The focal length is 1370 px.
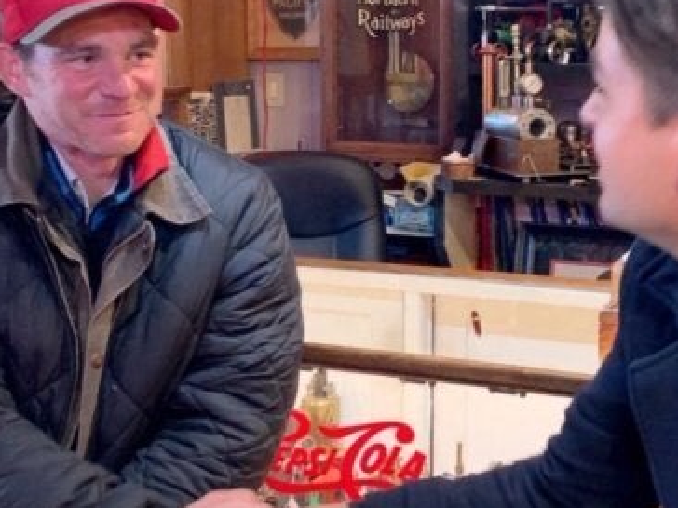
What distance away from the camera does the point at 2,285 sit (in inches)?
68.3

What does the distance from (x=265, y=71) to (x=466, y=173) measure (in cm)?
130

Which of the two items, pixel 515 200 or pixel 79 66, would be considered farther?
pixel 515 200

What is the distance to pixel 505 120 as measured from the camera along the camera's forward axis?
4.54 m

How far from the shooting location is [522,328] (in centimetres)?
312

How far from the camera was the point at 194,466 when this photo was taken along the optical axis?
180 centimetres

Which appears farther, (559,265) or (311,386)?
(559,265)

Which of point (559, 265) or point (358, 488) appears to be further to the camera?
point (559, 265)

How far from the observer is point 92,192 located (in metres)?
1.81

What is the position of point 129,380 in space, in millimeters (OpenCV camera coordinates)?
(-266, 161, 1764)

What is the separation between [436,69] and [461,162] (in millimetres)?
463

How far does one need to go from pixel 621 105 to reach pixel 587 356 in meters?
2.03

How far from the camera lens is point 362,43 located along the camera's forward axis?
507cm

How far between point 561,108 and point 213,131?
137 cm

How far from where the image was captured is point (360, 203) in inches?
150

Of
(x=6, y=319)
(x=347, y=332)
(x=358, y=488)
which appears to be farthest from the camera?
(x=347, y=332)

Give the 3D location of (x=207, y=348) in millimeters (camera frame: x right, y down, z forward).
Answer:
(-172, 124, 1812)

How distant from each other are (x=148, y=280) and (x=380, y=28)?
11.1ft

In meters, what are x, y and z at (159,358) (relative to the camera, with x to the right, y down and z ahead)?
(-0.23, 0.13, 1.76)

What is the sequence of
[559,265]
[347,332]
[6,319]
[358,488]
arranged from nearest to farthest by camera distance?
[6,319] → [358,488] → [347,332] → [559,265]

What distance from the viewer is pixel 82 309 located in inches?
68.2

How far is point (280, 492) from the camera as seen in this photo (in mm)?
2218

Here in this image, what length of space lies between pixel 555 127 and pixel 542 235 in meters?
0.46
